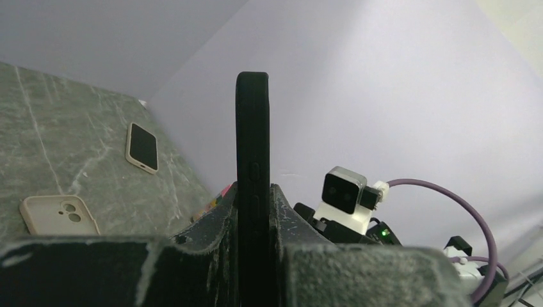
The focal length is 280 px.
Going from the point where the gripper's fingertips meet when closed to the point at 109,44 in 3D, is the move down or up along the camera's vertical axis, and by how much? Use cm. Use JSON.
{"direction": "up", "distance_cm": 26.2}

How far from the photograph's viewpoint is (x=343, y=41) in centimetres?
75.0

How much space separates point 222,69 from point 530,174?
859 mm

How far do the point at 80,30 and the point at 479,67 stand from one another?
91.3cm

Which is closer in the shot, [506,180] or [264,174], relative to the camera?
[264,174]

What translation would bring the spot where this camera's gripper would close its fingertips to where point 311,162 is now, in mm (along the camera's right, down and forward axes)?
(120, 2, 624)

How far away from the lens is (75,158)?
464 millimetres

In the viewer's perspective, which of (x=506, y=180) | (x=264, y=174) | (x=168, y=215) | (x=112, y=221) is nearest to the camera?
(x=264, y=174)

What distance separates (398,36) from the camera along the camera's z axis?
72.3cm

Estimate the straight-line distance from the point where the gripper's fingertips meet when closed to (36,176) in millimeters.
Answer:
400

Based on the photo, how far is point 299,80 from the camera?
0.777m

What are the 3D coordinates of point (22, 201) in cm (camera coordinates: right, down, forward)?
(-31.2, 5.9, 34.3)

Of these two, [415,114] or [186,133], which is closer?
[415,114]

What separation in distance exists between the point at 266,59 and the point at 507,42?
61.3 centimetres

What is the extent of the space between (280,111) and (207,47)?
301 millimetres

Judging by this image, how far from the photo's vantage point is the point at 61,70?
22.69 inches

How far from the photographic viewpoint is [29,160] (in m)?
0.391

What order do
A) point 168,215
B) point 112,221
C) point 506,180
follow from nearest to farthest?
1. point 112,221
2. point 168,215
3. point 506,180

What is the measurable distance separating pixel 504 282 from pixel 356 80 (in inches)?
20.91

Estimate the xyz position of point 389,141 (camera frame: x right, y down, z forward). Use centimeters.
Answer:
(31.4, -3.6, 73.3)

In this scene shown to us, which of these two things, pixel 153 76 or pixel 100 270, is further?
pixel 153 76

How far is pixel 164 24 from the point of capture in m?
0.663

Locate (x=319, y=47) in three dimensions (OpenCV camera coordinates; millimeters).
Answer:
(136, -298, 763)

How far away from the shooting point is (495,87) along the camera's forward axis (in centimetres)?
68.7

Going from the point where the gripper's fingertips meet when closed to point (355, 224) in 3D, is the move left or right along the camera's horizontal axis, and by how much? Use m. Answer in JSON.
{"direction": "right", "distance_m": 0.099}

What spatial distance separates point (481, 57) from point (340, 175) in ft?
2.150

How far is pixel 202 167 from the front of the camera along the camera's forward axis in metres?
0.842
